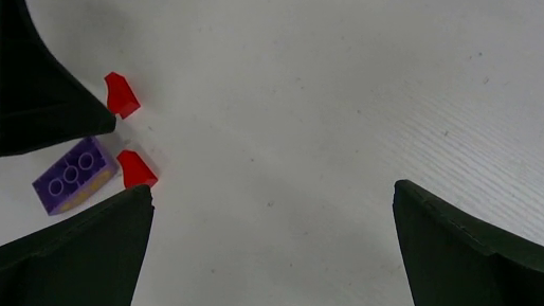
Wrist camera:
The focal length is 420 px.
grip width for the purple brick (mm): 36
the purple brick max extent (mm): 66
